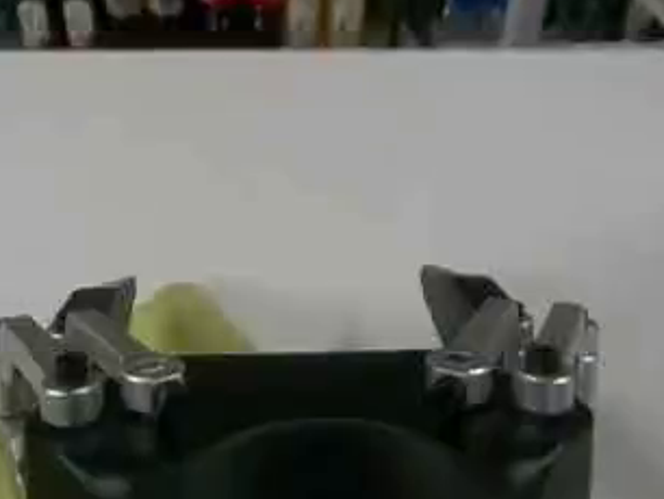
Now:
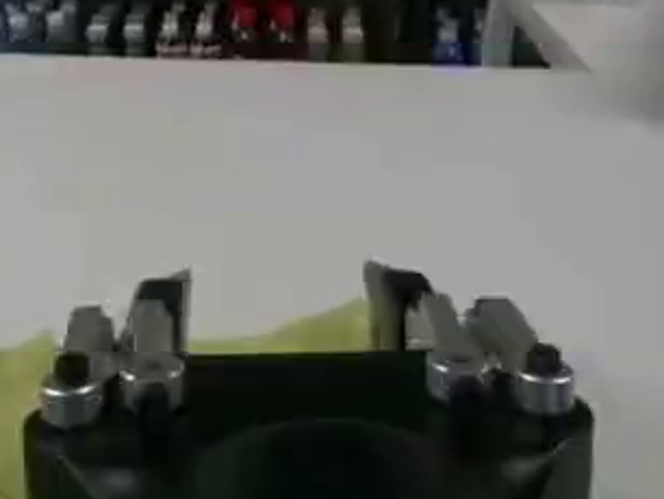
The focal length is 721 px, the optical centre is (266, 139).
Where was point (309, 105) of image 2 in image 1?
[354, 145]
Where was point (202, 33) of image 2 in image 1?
out of view
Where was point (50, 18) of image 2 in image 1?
out of view
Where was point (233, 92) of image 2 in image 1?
[218, 119]
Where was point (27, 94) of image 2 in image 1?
out of view
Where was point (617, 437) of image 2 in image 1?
out of view
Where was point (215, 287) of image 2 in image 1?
out of view
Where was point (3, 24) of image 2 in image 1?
out of view
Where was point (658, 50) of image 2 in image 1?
out of view
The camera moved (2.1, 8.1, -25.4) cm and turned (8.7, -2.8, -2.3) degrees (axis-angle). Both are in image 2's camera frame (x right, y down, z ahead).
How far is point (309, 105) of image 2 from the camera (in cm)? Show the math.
In image 1: (354, 145)
Lens distortion: small
Without the rotation = (354, 145) rotated by (-8.7, 2.8, 2.3) degrees = (389, 260)
Shift in y = 260 - 105 = 155 px
Pixels from centre = 260 - 139 = 121 px
Depth = (focal length * move down - pixels from centre * move ahead) / shift = (721 * 8.1 - 121 * (-25.4)) / 155 = (5840.1 - (-3073.4)) / 155 = 8913.5 / 155 = 57.5 cm
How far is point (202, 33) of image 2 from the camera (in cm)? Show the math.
In image 1: out of view, so can't triangulate
Estimated depth ≈ 139.4 cm
